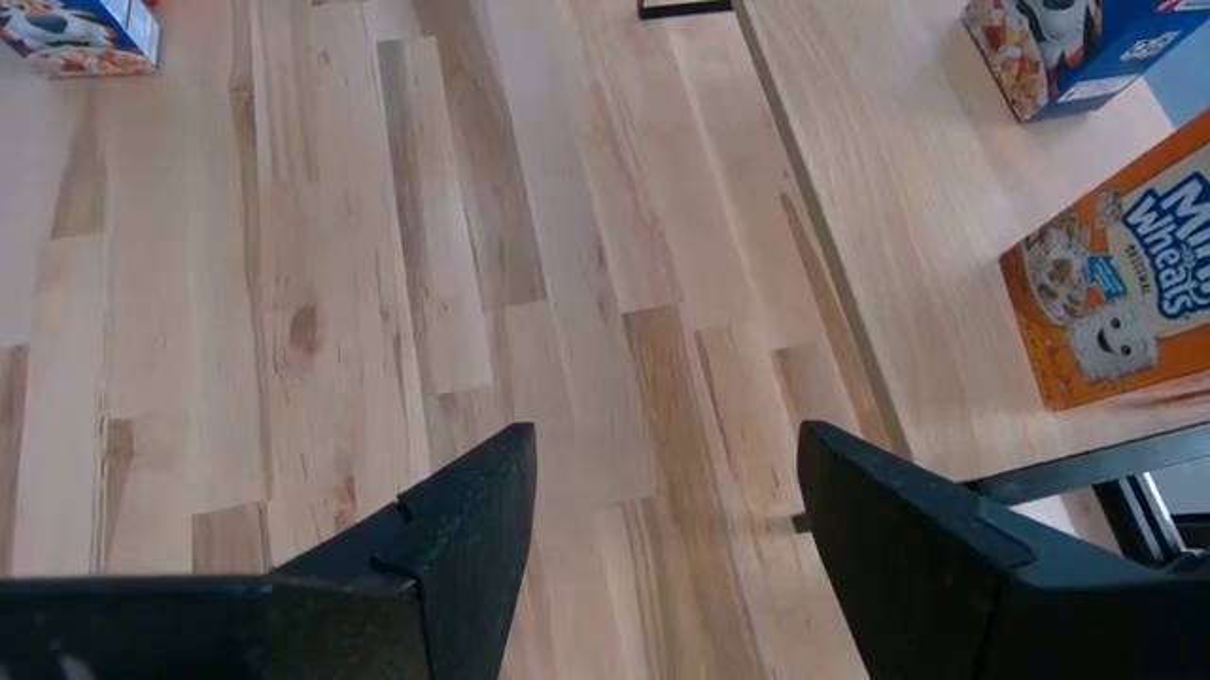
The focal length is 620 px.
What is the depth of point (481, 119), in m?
0.445
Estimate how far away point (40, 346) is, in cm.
36.4
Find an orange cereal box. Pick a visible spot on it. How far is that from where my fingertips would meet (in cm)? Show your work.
Where the fingertips would meet: at (675, 445), depth: about 10.9 cm
Orange cereal box: at (1106, 272), depth: about 21.6 cm
Forward = object depth - fingertip depth = 21.6 - 10.9 = 10.7 cm
Right of the fingertips: about 16.4 cm
Down from the fingertips: about -4.3 cm
Distance = sqrt(forward^2 + right^2 + down^2) = sqrt(10.7^2 + 16.4^2 + (-4.3)^2) = 20.0 cm
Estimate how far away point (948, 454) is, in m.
0.239
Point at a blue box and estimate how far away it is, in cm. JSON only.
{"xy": [1069, 50], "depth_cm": 26.3}
